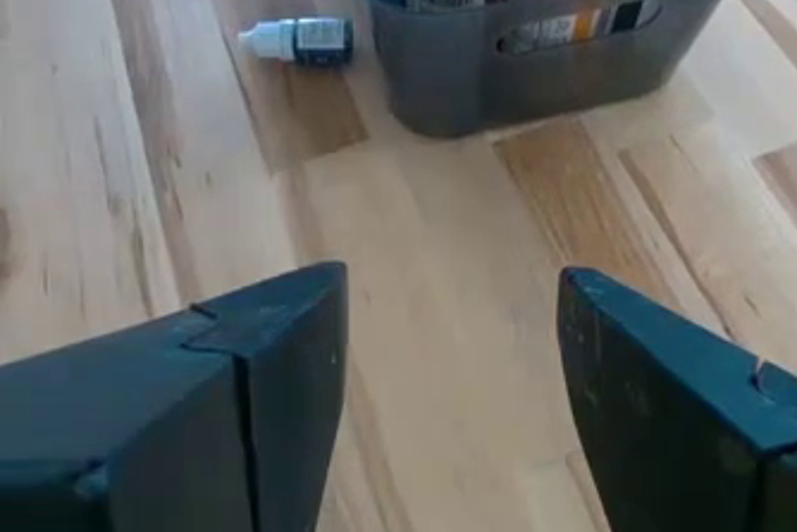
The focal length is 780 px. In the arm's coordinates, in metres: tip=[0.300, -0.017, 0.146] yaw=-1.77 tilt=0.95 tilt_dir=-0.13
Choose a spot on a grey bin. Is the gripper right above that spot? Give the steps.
Grey bin: pixel (566, 32)
Where the gripper would land: (472, 505)
Gap right in the image ≈ 0.039 m
Gap up in the image ≈ 0.131 m
Image right, in the arm's axes = (cos(yaw), sin(yaw)) = (cos(-1.77), sin(-1.77)) = (-0.198, -0.980)
Image up, in the arm's axes = (-sin(yaw), cos(yaw)) = (0.980, -0.198)
Move = gap right × image right + gap up × image up = 0.039 × (-0.198, -0.980) + 0.131 × (0.980, -0.198) = (0.121, -0.064) m
Goal = tip + move = (0.300, -0.017) + (0.121, -0.064) = (0.421, -0.081) m
Distance to move = √(0.121² + (-0.064)²) = 0.137 m
Lined up (within 0.02 m)? 0.137 ≥ 0.02, so no
